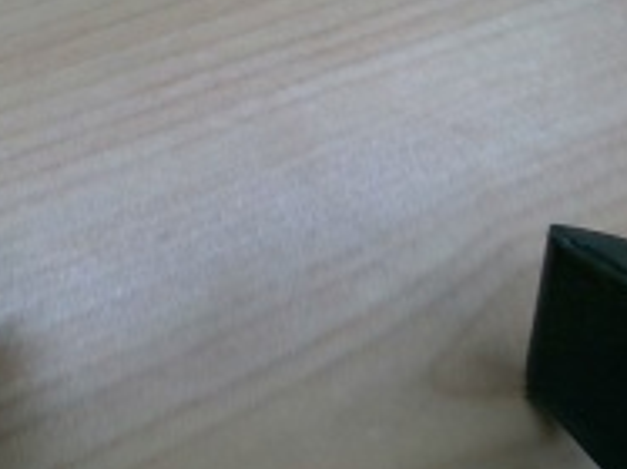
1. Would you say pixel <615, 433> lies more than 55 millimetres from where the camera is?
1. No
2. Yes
2
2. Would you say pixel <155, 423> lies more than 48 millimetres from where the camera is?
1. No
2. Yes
2
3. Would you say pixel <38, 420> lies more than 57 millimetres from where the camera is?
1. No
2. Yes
2
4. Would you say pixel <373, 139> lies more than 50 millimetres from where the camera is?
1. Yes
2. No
1
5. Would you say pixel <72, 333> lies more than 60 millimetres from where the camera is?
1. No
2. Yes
2
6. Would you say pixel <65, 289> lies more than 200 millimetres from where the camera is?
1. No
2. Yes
1
